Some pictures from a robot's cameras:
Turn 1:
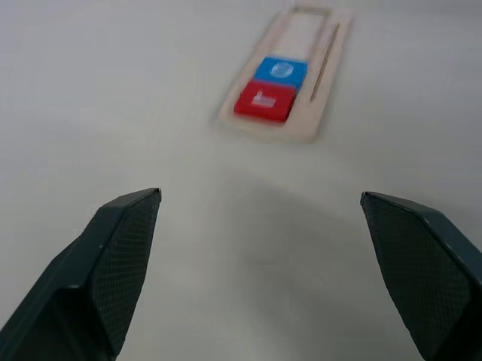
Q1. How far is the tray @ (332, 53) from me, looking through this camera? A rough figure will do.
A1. 0.22 m

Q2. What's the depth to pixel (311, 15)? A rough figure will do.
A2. 0.27 m

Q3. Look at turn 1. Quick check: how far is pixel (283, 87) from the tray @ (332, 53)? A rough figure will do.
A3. 0.06 m

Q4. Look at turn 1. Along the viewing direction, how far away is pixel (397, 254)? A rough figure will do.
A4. 0.08 m

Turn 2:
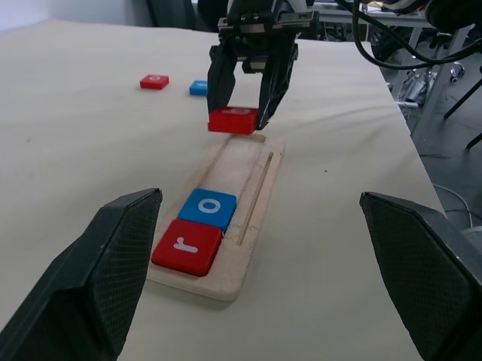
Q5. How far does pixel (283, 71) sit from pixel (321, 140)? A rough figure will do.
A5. 0.12 m

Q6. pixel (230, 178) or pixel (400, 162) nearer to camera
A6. pixel (230, 178)

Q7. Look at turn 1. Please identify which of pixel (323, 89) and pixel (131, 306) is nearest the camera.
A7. pixel (131, 306)

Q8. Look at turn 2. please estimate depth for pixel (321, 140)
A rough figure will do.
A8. 0.32 m

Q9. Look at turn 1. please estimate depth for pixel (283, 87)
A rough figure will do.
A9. 0.19 m

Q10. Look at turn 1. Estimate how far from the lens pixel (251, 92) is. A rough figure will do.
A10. 0.19 m

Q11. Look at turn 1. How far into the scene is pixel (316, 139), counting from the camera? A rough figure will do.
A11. 0.18 m

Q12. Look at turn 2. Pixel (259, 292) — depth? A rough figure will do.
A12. 0.17 m

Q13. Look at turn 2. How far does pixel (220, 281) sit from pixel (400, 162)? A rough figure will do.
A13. 0.22 m

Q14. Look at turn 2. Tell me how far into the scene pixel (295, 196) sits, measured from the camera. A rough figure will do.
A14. 0.24 m

